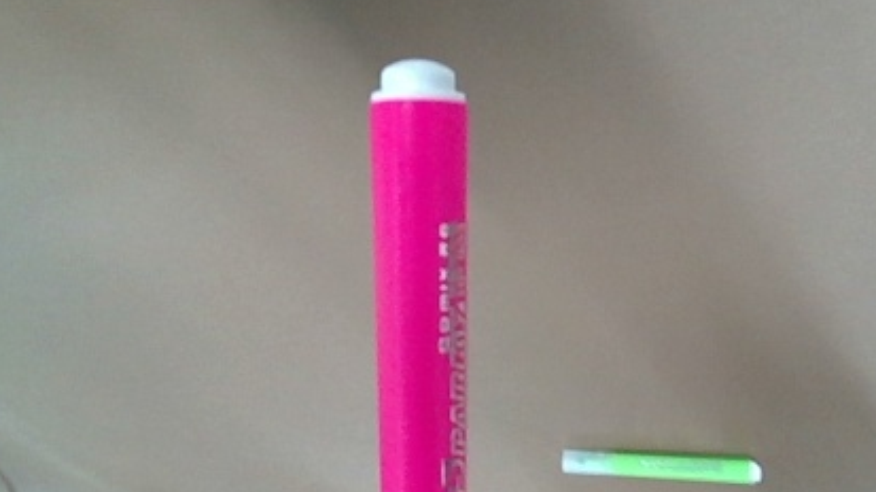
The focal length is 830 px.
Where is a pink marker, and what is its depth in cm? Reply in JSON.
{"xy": [418, 115], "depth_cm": 12.0}
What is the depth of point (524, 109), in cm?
38.3
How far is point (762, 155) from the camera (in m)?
0.38
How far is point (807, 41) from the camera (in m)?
0.34
